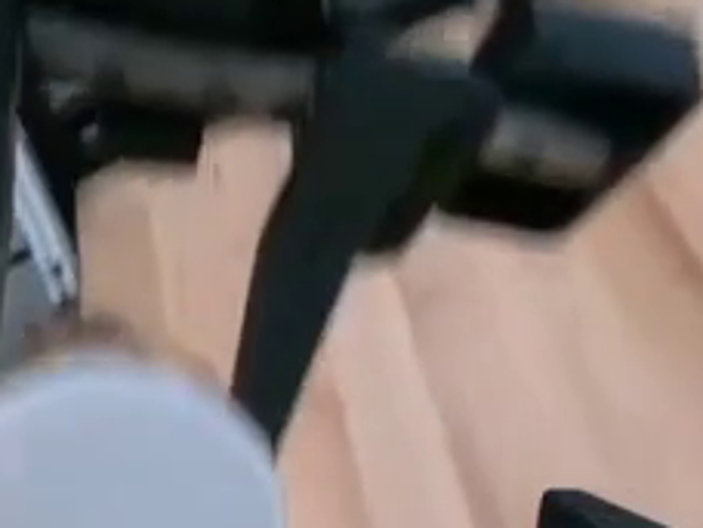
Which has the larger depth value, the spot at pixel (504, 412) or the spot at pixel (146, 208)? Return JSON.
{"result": "spot at pixel (146, 208)"}
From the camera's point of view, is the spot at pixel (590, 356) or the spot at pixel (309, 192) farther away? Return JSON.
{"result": "spot at pixel (590, 356)"}
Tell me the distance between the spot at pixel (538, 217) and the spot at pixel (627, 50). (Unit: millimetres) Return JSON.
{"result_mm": 46}
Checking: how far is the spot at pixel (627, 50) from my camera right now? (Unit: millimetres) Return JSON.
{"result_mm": 182}
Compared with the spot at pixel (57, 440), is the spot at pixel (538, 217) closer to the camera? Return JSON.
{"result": false}
